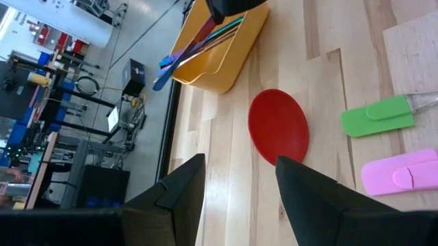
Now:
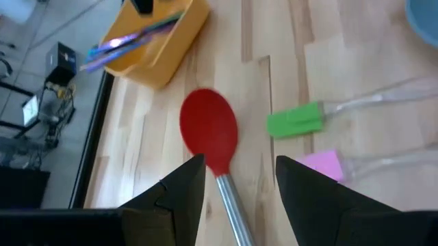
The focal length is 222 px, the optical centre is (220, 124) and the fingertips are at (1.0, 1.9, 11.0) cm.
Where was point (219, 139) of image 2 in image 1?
[288, 139]
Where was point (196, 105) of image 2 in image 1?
[263, 106]
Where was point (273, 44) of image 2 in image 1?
[343, 34]
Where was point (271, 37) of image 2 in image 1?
[340, 27]
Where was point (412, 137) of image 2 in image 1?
out of view
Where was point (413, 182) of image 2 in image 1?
out of view
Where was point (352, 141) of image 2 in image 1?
out of view
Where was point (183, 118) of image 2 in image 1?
[251, 119]
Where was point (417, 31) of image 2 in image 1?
out of view
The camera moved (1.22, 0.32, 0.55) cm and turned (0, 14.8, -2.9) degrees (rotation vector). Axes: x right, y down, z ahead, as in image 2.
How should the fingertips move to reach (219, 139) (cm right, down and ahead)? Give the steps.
In image 1: (288, 139)
Lens distortion: small
With the camera's turn undone = (288, 139) rotated by (0, -14.8, 2.9) degrees = (228, 140)
Shift in x = 228 − 219 = 9 px, too small to triangulate
Depth ≈ 27.6 cm
Right of the camera = (x − centre x) × depth / focal length = (219 − 220) × 27.6 / 222 = -0.1 cm
Down from the camera = (y − centre y) × depth / focal length = (139 − 124) × 27.6 / 222 = 1.9 cm
Offset = (right, down, depth) − fingertips = (-0.1, 1.9, 27.6) − (1.0, 1.9, 11.0) = (-1.1, 0.0, 16.6) cm
Is that point where the fingertips would close? no
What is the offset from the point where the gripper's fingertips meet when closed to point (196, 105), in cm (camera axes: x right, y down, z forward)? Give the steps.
In image 1: (263, 106)
Lens distortion: small
With the camera's turn undone = (263, 106) rotated by (0, -14.8, 2.9) degrees = (206, 107)
Shift in x = 206 − 196 = 10 px
Pixels from centre = 206 − 220 = -14 px
Depth = (focal length × move right − pixels from centre × move ahead) / shift = (222 × 1.22 − (-14) × 0.55) / 10 = (270.84 − (-7.7)) / 10 = 278.54 / 10 = 27.9 cm
Right of the camera = (x − centre x) × depth / focal length = (196 − 220) × 27.9 / 222 = -3.0 cm
Down from the camera = (y − centre y) × depth / focal length = (105 − 124) × 27.9 / 222 = -2.4 cm
Offset = (right, down, depth) − fingertips = (-3.0, -2.4, 27.9) − (1.0, 1.9, 11.0) = (-4.0, -4.3, 16.9) cm
Is that point where the fingertips would close? no
